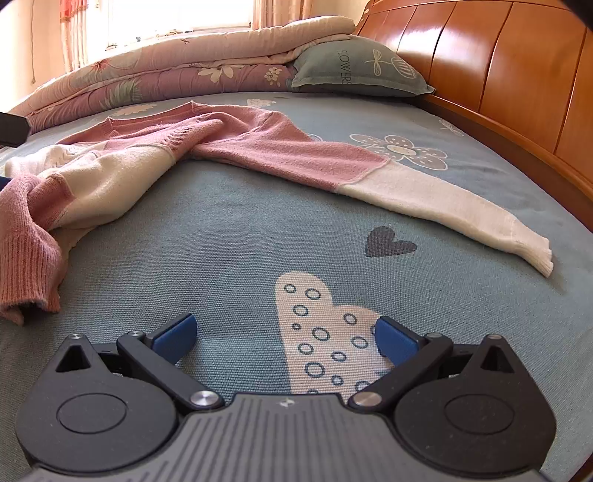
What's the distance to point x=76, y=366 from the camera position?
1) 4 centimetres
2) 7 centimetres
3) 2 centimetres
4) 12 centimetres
2)
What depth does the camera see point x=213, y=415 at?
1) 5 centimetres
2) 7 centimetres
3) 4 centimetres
1)
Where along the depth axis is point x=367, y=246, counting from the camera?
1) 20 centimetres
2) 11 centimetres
1)
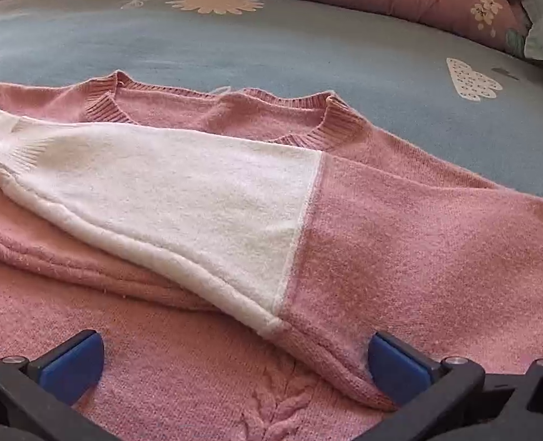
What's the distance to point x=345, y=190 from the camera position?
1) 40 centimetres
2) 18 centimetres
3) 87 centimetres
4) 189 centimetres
2)
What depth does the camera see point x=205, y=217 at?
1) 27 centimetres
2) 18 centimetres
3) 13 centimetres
2)
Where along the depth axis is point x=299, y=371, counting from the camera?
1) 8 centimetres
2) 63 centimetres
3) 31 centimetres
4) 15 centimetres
4)
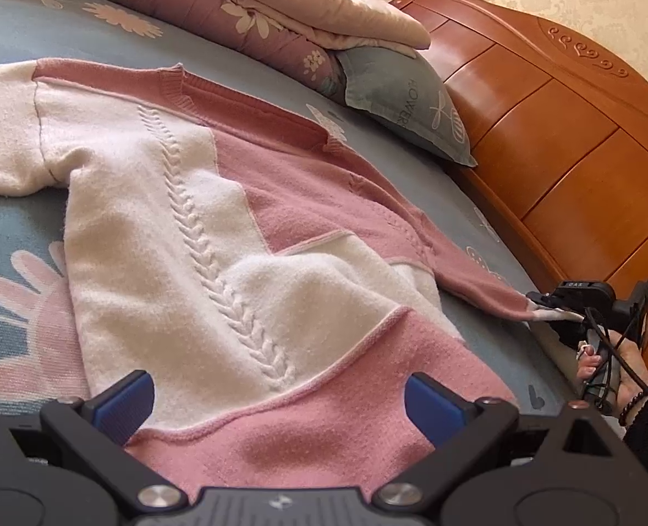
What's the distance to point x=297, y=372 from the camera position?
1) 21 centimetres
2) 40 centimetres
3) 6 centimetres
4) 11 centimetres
1)
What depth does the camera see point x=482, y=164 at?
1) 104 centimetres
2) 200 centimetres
1)
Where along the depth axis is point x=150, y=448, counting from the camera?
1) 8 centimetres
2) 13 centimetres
2)
